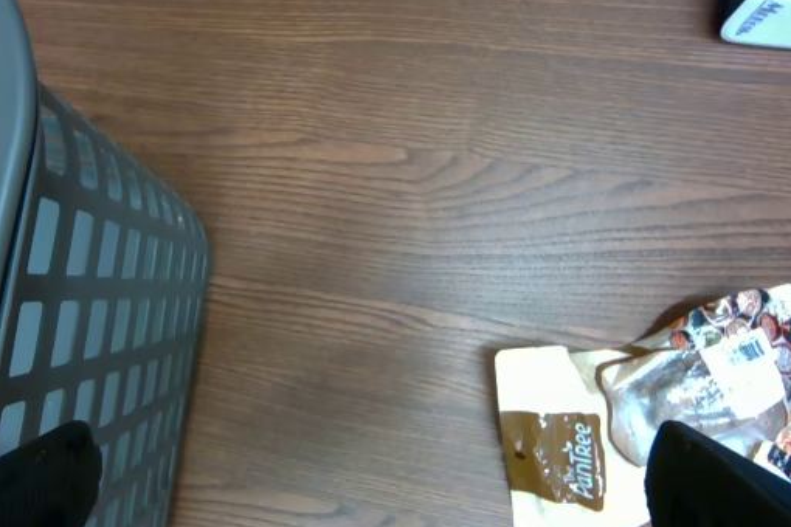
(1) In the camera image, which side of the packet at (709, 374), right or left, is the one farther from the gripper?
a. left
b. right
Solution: b
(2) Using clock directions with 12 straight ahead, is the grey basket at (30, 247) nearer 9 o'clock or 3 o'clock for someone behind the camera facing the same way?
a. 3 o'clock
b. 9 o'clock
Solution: b
